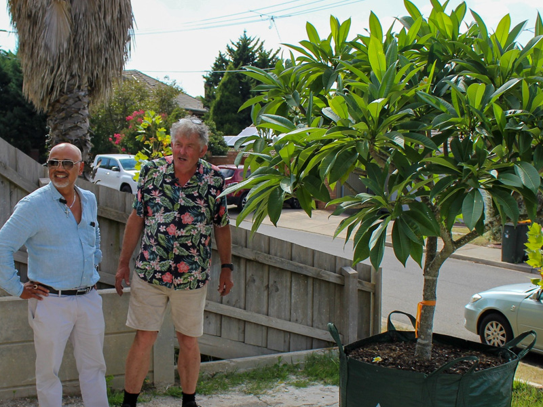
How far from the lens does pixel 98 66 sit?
7.80m

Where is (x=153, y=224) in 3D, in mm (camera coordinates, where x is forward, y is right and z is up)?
(3730, -732, -128)

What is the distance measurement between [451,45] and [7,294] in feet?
11.1

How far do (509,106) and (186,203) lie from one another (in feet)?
6.78

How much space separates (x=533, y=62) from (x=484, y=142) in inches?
18.8

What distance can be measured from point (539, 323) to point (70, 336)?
5.61 meters

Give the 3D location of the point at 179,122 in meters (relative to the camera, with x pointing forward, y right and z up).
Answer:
(3.77, -0.58, 0.51)

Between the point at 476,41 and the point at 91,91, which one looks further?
the point at 91,91

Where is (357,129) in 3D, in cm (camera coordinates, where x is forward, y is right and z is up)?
(217, 32, 27)

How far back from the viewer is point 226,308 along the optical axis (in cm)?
483

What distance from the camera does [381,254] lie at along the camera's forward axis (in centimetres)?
211

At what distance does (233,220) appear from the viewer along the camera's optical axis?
18204mm

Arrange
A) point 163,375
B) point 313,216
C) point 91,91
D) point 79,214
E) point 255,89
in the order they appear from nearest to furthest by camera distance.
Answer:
point 255,89 → point 79,214 → point 163,375 → point 91,91 → point 313,216

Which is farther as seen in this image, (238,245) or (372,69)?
(238,245)

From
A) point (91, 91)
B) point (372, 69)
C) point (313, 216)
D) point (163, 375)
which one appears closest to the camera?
point (372, 69)

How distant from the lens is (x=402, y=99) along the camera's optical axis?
7.82 feet

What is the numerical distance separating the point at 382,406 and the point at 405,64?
5.10 ft

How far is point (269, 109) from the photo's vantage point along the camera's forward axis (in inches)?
118

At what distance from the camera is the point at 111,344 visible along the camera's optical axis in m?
4.25

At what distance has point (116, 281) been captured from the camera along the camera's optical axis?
3.94 meters

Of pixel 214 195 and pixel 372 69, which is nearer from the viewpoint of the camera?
pixel 372 69

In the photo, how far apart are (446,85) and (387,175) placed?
19.2 inches

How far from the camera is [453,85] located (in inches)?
86.3
